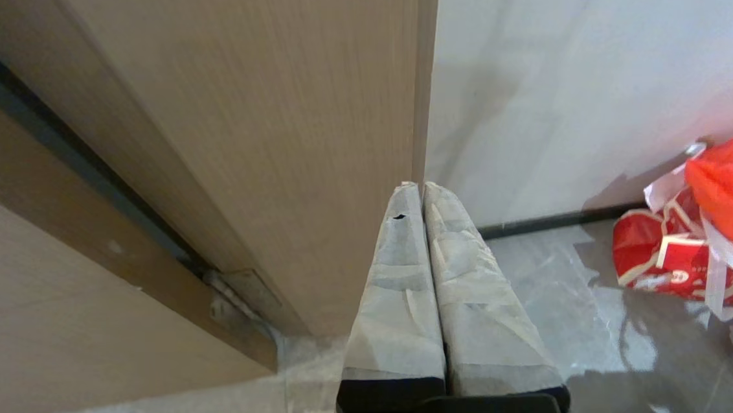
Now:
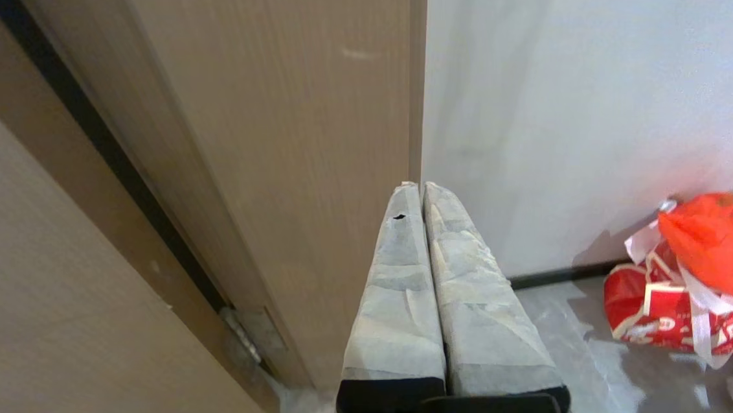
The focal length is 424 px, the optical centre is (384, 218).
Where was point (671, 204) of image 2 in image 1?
[699, 147]
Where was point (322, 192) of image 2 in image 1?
[306, 158]
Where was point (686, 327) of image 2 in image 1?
[700, 280]
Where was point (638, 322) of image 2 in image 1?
[648, 272]
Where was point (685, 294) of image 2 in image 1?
[704, 247]
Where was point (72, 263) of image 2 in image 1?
[6, 254]
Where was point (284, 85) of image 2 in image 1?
[247, 31]
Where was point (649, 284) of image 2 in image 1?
[665, 236]
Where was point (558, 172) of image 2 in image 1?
[580, 113]
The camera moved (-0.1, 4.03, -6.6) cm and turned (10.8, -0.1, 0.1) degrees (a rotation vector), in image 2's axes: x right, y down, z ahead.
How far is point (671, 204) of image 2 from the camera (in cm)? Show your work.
Match in image 1: (699, 147)
Lens distortion: small
Without the rotation = (699, 147) rotated by (-10.8, 0.1, -0.1) degrees = (696, 227)
Parallax in x = 696 - 671 = 25 px
Pixels from centre = 696 - 384 = 312 px
Depth = (focal length * move right - pixels from centre * move ahead) / parallax = (424 * (-0.1) - 312 * (-6.6)) / 25 = (-42.4 - (-2059.2)) / 25 = 2016.8 / 25 = 80.7 cm
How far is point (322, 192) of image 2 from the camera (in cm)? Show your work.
Match in image 1: (306, 158)
Lens distortion: small
Without the rotation = (306, 158) rotated by (-10.8, 0.1, -0.1) degrees = (307, 238)
Parallax in y = 238 - 192 = 46 px
Pixels from centre = 238 - 218 = 20 px
Depth = (focal length * move down - pixels from centre * move ahead) / parallax = (424 * 4.03 - 20 * (-6.6)) / 46 = (1708.72 - (-132)) / 46 = 1840.72 / 46 = 40.0 cm
